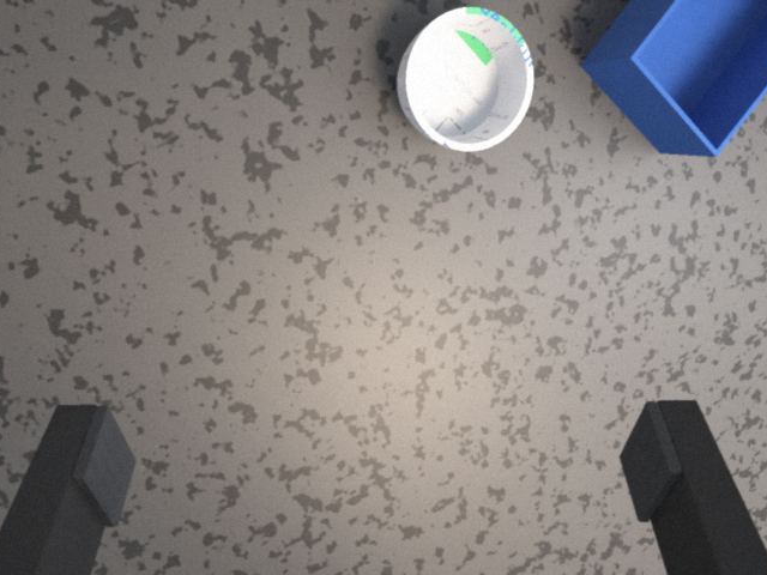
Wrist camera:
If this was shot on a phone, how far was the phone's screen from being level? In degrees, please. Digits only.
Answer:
21
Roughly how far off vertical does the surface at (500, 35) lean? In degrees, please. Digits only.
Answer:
6
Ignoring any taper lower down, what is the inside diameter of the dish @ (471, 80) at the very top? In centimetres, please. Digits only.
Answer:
7
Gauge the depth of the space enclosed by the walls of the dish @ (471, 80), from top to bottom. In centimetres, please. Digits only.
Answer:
3
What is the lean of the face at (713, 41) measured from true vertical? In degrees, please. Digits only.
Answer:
90
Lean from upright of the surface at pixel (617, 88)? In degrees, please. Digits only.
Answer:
0
